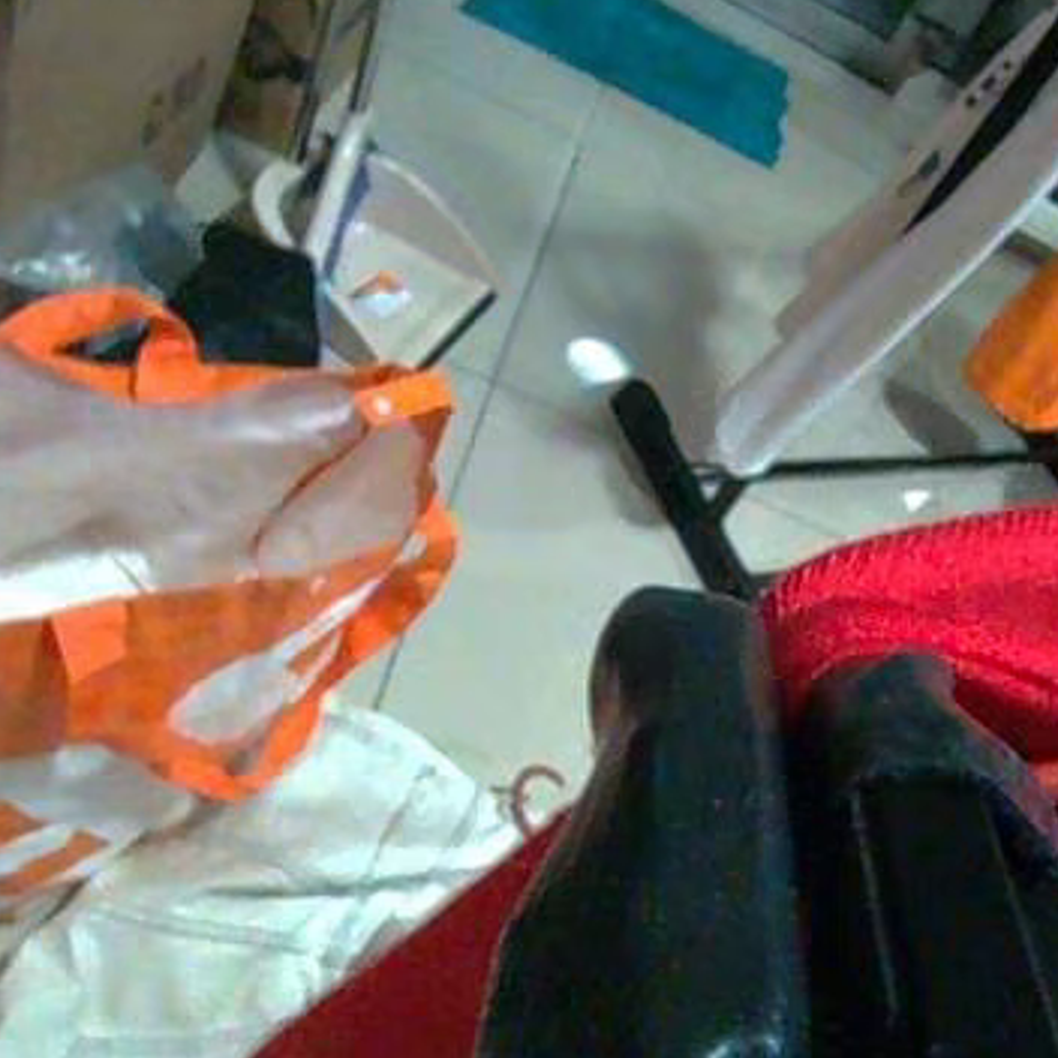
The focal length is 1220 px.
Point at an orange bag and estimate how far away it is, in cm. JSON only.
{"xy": [100, 569], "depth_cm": 85.1}
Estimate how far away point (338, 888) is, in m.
0.801
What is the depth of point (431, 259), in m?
1.281
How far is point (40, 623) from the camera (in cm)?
53.8
